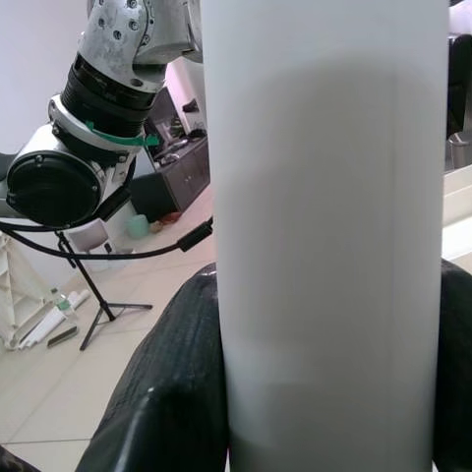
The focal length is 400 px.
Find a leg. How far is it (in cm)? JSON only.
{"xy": [324, 226], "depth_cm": 5.5}
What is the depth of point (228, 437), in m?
0.07
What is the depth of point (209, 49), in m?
0.06
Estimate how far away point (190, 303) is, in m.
0.07
